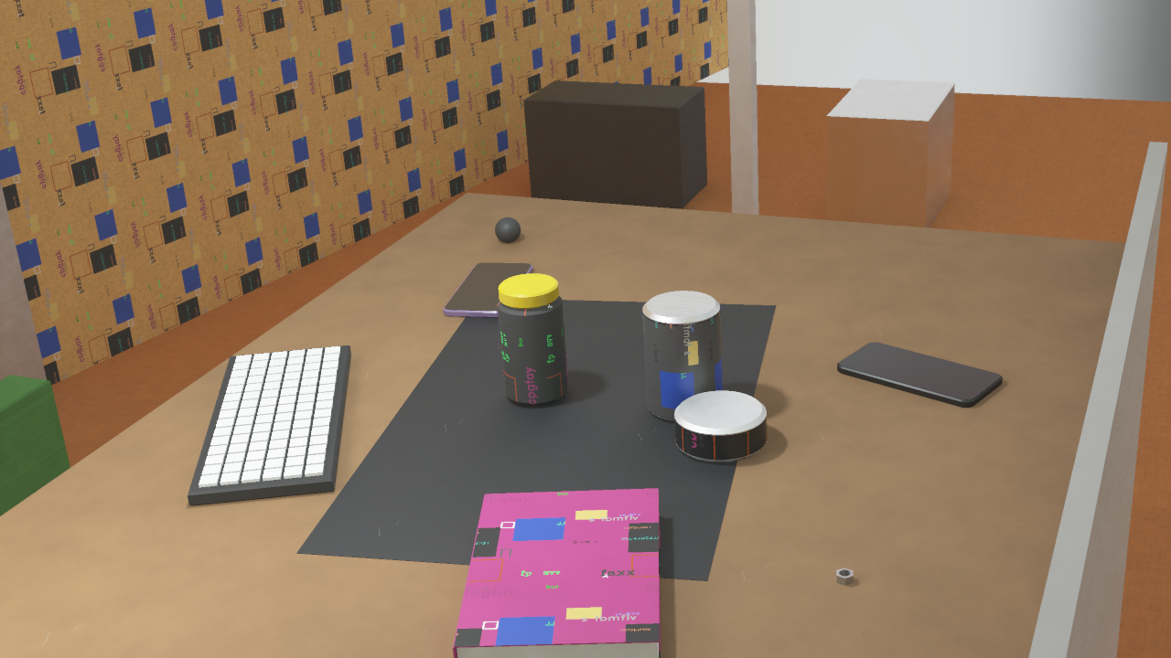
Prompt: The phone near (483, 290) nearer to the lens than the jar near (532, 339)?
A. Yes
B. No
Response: B.

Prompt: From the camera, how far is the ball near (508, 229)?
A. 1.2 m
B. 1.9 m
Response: B.

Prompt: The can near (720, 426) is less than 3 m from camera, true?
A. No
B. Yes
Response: B.

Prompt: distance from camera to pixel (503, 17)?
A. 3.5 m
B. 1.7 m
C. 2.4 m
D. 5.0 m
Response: D.

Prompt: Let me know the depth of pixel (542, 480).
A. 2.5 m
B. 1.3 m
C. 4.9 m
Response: B.

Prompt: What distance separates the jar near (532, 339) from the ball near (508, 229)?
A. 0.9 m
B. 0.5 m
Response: B.

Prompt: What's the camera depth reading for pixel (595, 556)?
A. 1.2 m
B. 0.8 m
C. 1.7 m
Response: A.

